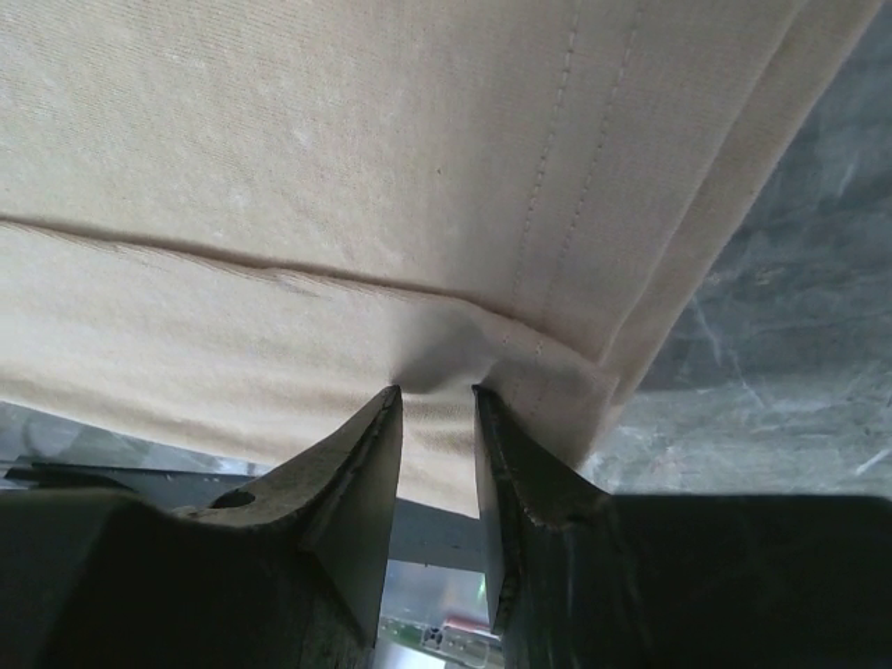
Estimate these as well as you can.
Input: I need to know whether the tan cloth at x=276, y=209 is less than 90mm from the hand's fingertips.
A) No B) Yes
Output: B
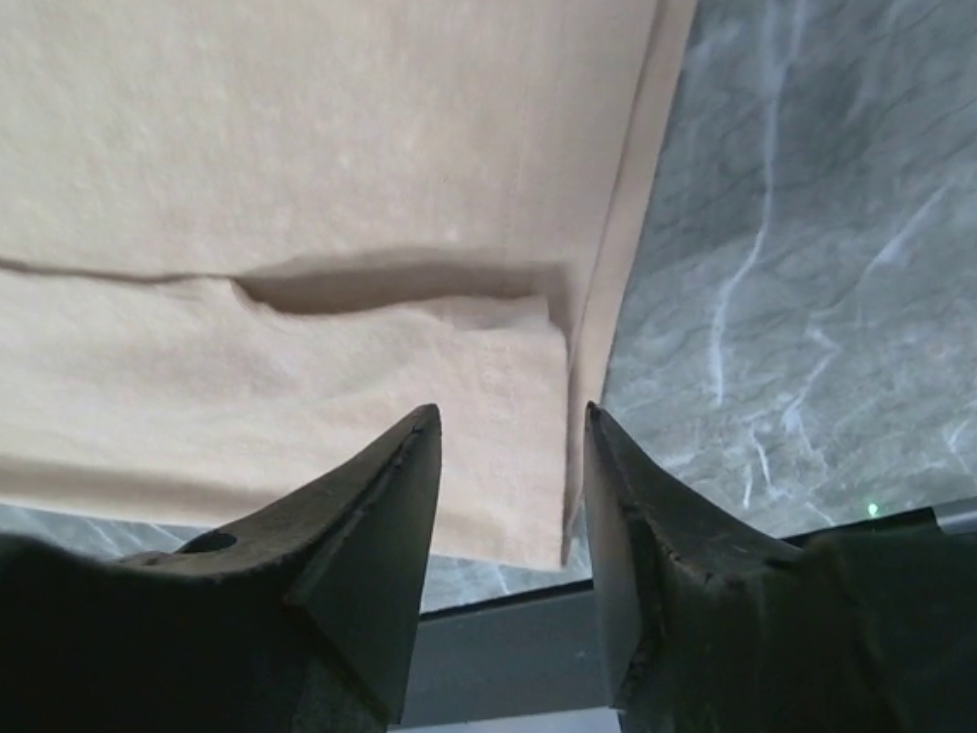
Input: I need to know whether the tan cloth at x=358, y=125 is less than 200mm from the hand's fingertips.
A) No B) Yes
Output: B
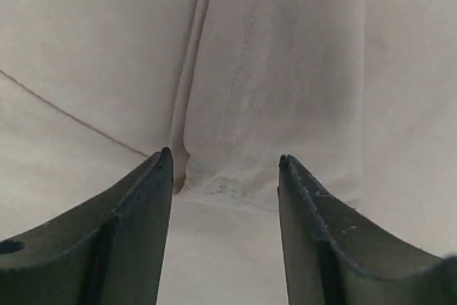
Input: I need to know whether the tan cloth at x=382, y=0 is less than 100mm from the hand's fingertips.
A) No B) Yes
Output: B
